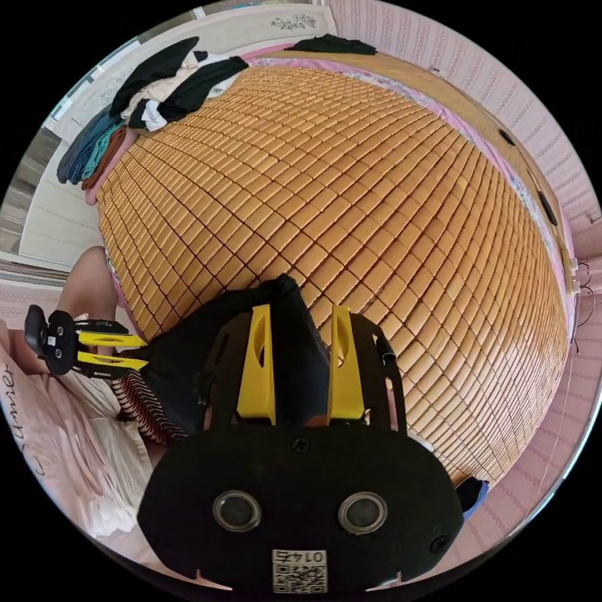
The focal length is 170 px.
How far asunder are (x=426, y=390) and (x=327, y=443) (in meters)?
0.210

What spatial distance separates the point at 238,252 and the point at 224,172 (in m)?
0.150

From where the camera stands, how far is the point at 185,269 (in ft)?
0.669

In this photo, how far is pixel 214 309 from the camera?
0.623 feet

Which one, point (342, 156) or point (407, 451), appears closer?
point (407, 451)

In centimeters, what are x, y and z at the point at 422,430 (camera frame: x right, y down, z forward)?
(16.6, 17.0, 17.3)

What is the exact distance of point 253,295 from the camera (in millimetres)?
190

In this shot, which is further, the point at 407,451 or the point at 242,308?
the point at 242,308

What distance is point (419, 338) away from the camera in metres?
0.180

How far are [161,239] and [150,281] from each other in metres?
0.067

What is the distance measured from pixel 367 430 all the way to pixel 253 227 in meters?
0.223

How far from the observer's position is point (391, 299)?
0.185m

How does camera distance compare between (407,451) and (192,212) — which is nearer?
(407,451)

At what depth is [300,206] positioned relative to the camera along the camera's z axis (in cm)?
20.1

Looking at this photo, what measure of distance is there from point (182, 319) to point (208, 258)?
3.43 inches

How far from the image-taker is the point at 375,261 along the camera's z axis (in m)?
0.190

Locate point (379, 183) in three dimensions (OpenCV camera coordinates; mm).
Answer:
(107, -172, 195)

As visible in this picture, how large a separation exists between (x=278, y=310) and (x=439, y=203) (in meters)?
0.275

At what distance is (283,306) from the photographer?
186 mm

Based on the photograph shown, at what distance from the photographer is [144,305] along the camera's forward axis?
205 millimetres

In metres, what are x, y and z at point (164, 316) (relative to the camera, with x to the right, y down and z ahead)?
(-0.194, 0.014, 0.203)
